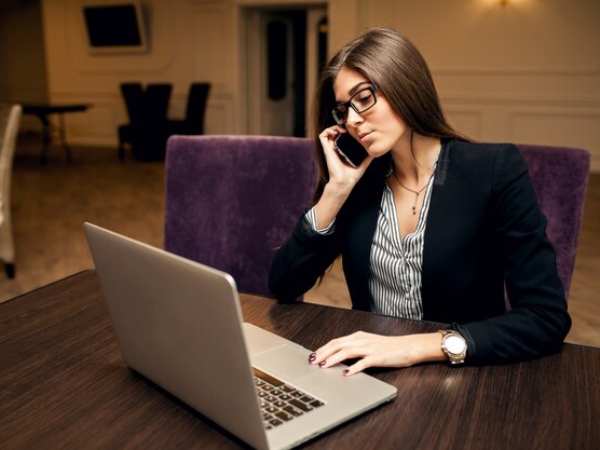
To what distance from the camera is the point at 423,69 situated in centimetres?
120

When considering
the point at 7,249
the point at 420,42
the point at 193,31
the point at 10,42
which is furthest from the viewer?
the point at 10,42

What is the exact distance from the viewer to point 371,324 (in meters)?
1.05

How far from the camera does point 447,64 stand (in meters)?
7.36

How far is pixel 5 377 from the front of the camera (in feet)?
2.84

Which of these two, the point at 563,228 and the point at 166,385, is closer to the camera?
the point at 166,385

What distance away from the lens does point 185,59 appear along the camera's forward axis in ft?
29.3

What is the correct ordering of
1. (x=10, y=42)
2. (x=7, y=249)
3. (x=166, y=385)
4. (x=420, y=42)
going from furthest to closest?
(x=10, y=42)
(x=420, y=42)
(x=7, y=249)
(x=166, y=385)

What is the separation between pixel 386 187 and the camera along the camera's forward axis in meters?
1.37

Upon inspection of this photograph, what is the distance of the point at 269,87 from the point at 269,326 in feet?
27.6

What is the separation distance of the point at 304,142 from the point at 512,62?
628 centimetres

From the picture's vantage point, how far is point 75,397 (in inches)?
31.9

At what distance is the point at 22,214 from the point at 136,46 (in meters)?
4.71

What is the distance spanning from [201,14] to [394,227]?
8057mm

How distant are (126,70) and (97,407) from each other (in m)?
9.28

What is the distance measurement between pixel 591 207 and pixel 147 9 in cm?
673

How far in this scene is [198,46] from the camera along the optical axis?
28.8ft

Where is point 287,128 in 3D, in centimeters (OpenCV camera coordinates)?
(-20, -153, 972)

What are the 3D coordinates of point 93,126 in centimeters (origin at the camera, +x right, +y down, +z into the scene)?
(-333, -158, 977)

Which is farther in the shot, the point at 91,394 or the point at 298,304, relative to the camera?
the point at 298,304

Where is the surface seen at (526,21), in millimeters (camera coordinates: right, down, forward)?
(2532, -2285, 6894)

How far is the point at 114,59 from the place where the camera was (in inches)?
370
